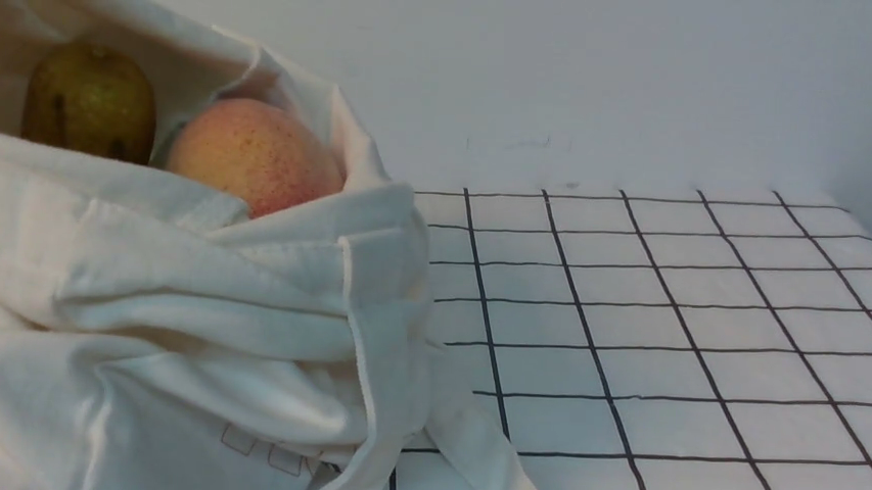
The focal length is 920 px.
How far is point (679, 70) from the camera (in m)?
0.53
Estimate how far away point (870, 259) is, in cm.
51.8
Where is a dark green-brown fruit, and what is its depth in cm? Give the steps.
Position in the image: (89, 99)
Opposite edges: (27, 84), (155, 112)
Size in pixels = sqrt((155 - 27)**2 + (112 - 84)**2) = 131 px
Physical size ~ 4.6 cm
Distance = focal length * physical size / size in pixels = 920 * 4.6 / 131 = 32.3 cm
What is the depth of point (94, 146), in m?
0.34
